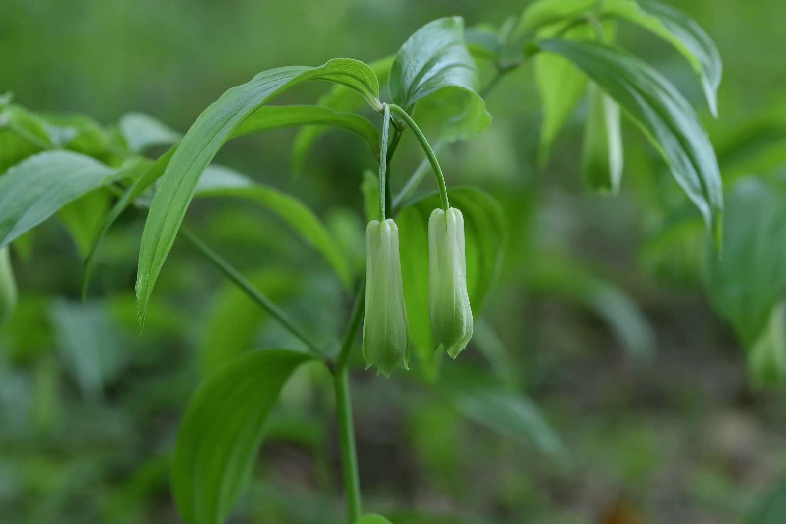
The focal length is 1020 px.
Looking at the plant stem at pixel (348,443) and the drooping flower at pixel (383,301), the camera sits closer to the drooping flower.
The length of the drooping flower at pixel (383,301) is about 23 mm.
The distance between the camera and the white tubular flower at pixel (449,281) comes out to 156 mm.
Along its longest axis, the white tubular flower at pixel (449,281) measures 22 mm.
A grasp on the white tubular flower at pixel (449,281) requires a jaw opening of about 6 mm.
